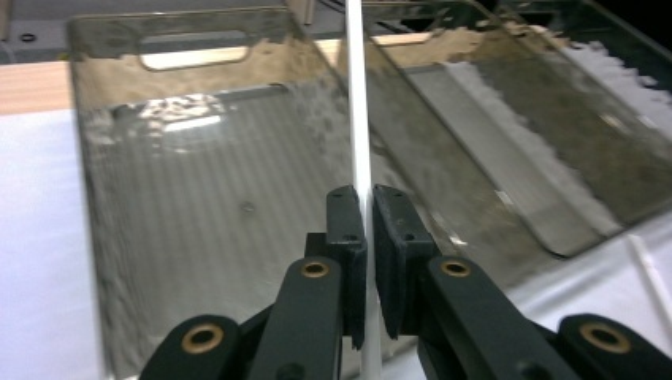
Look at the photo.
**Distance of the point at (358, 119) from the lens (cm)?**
12.5 centimetres

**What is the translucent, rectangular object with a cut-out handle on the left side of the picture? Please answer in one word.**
Tray

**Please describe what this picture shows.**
A black robotic gripper holds a thin white stick in front of translucent grey-brown plastic trays on a surface partly covered in white.

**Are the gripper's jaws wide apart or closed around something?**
Closed around something

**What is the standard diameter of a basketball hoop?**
A standard basketball hoop has an inner diameter of 18 inches, or about 46 centimetres.

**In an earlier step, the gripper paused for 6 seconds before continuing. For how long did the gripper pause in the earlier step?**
6 seconds

